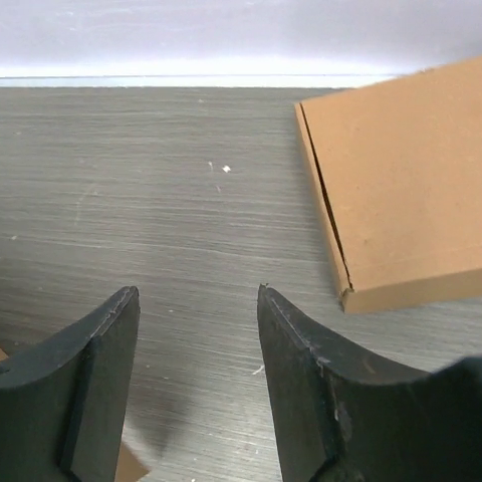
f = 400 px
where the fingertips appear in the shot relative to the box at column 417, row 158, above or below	below
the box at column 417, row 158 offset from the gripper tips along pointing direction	18.2 cm
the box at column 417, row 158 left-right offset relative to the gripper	right 18.2 cm
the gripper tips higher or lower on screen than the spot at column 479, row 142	lower
